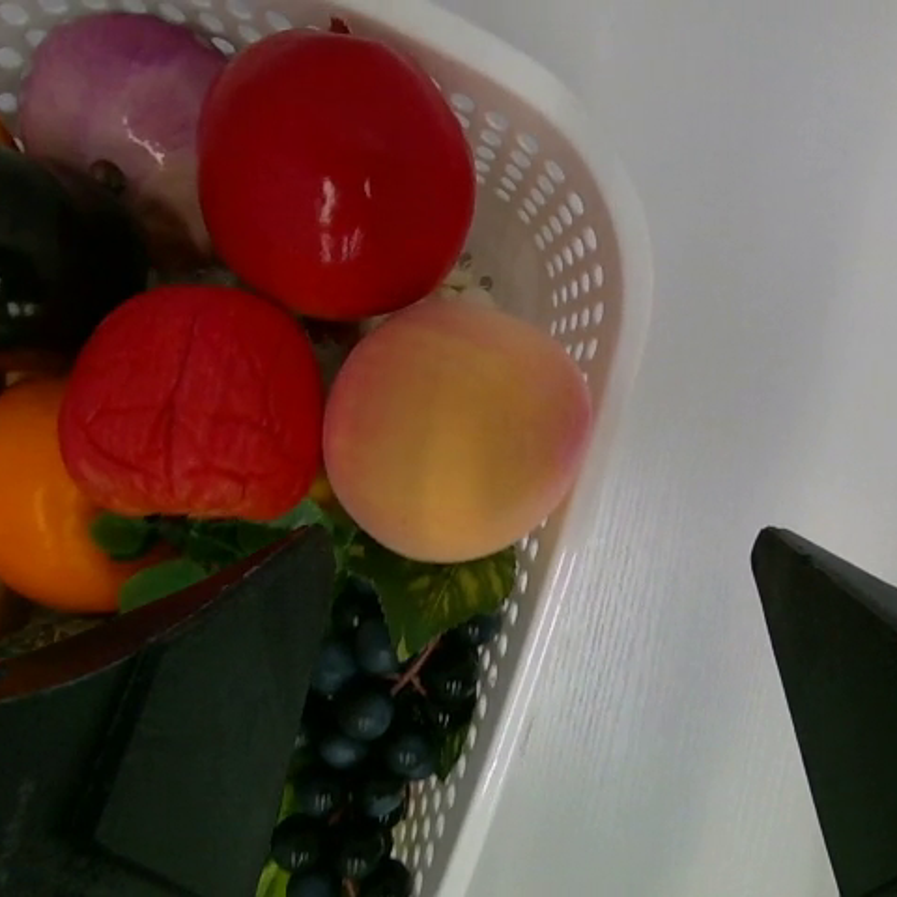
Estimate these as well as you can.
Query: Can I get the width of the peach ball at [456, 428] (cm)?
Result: About 7.2 centimeters.
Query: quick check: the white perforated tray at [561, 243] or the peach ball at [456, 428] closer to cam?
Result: That's the peach ball.
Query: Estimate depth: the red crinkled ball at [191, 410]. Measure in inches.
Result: Roughly 7.0 inches from the viewpoint.
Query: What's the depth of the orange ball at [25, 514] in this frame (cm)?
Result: It's about 21.2 centimeters away.
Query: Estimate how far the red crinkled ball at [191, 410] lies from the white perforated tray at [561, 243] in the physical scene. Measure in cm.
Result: Roughly 13.8 centimeters in a straight line.
